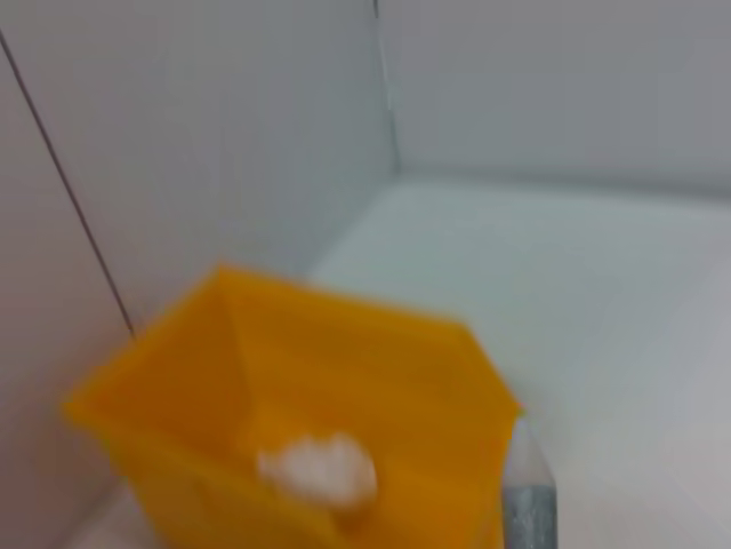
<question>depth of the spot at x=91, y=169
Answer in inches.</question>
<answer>17.2 inches.</answer>
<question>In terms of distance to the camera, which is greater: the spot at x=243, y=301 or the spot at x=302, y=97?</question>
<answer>The spot at x=302, y=97.</answer>
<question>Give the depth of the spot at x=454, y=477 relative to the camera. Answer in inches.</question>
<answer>16.8 inches.</answer>
